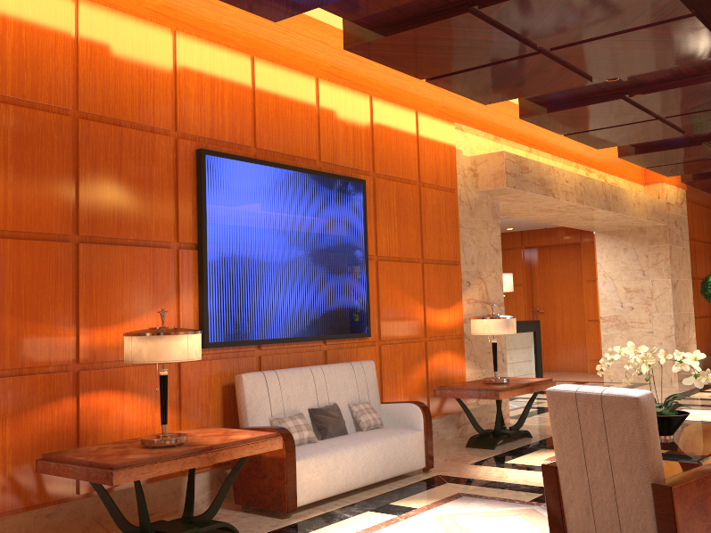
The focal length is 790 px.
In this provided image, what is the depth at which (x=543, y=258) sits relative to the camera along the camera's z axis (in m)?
17.1

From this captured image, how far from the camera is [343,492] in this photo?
226 inches

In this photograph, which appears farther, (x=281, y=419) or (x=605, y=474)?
(x=281, y=419)

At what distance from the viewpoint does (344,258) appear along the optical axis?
7.00 meters

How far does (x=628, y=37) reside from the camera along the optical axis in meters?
5.73

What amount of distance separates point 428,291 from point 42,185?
14.3 ft

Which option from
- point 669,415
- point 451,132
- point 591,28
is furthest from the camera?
point 451,132

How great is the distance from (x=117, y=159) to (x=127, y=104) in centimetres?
39

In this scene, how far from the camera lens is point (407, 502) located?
5642mm

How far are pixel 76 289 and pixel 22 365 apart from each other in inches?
22.9

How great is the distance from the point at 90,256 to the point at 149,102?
1187 millimetres

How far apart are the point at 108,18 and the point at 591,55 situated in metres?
3.59

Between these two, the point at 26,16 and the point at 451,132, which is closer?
the point at 26,16

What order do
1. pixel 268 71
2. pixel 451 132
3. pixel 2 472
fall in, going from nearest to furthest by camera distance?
pixel 2 472
pixel 268 71
pixel 451 132

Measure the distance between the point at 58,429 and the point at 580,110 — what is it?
221 inches

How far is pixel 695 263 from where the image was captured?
1636cm

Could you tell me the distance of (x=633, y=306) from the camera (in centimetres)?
1421

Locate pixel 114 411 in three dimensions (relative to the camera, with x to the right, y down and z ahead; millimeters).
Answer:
(-1548, 931, 5095)

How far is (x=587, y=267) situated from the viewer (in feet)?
52.8

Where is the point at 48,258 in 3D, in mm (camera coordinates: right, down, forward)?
(-1863, -52, 4787)

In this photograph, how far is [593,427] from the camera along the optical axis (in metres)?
3.64

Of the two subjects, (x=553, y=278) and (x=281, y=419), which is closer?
(x=281, y=419)

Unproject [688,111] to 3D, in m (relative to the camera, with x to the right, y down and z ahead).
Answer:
(3.38, -1.57, 8.00)
